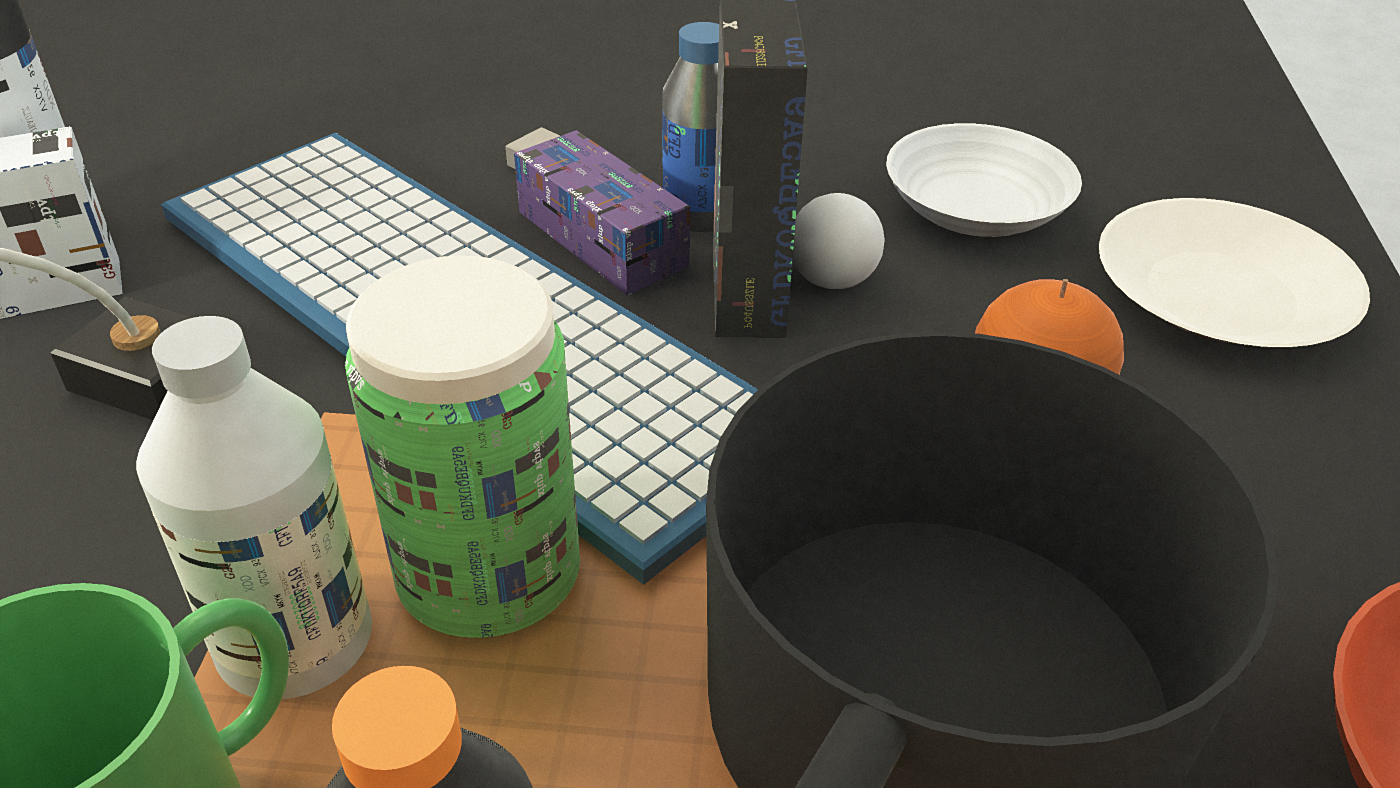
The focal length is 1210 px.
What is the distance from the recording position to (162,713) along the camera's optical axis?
0.370 m

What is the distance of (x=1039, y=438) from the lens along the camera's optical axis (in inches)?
20.75

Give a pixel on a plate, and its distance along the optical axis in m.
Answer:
[1234,272], 0.744 m

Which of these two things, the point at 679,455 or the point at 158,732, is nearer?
the point at 158,732

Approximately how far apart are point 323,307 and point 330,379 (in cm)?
4.8

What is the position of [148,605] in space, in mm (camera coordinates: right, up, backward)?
(-183, -70, -401)

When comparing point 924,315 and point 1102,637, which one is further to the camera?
point 924,315

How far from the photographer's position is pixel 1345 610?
0.549 metres

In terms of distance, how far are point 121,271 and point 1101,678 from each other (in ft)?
1.966

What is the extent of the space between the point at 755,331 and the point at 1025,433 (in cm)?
20.3

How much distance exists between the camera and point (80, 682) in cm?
43.5

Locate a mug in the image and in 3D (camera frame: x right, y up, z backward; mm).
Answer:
[112, 685], at (-214, -106, -440)

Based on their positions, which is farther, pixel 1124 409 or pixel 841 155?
pixel 841 155

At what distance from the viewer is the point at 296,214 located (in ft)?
2.454

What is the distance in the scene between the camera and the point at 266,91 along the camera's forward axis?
91.1cm

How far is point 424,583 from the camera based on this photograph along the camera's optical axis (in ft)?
1.648

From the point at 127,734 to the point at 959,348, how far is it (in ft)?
1.194

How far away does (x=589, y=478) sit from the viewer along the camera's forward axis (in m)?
0.578

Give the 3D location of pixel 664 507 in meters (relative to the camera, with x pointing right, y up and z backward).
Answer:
(-0.017, -0.053, -0.564)
